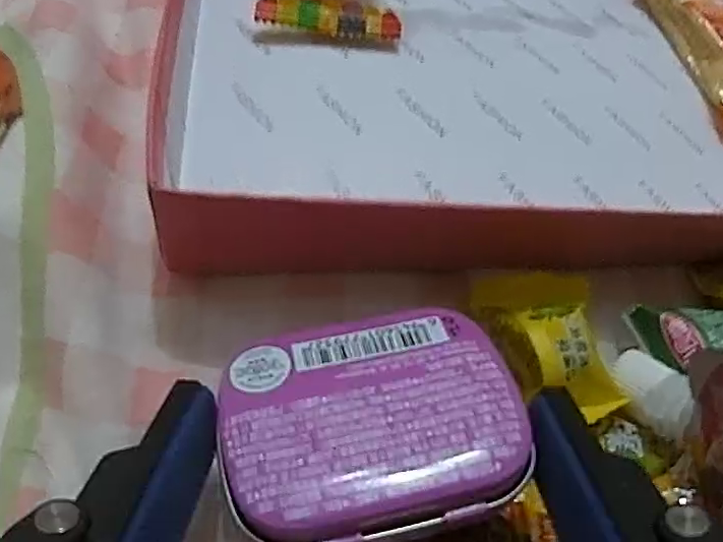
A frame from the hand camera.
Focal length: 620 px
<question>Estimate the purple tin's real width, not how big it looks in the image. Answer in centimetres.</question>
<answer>About 5.6 centimetres.</answer>
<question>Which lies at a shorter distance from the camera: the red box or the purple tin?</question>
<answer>The purple tin.</answer>
